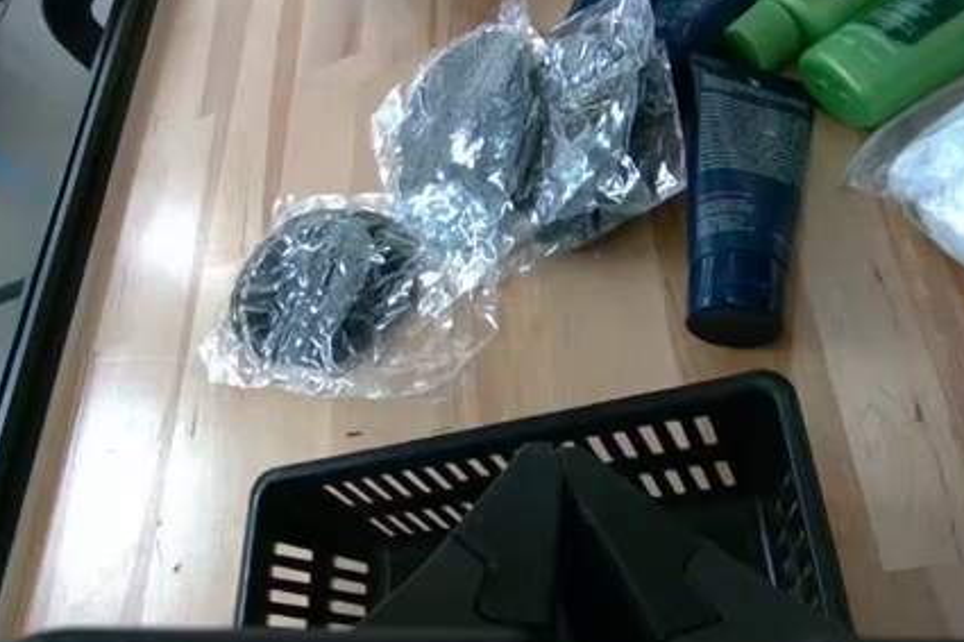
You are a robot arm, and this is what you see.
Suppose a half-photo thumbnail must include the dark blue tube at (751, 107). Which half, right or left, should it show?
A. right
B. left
A
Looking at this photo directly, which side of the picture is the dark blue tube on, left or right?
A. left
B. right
B
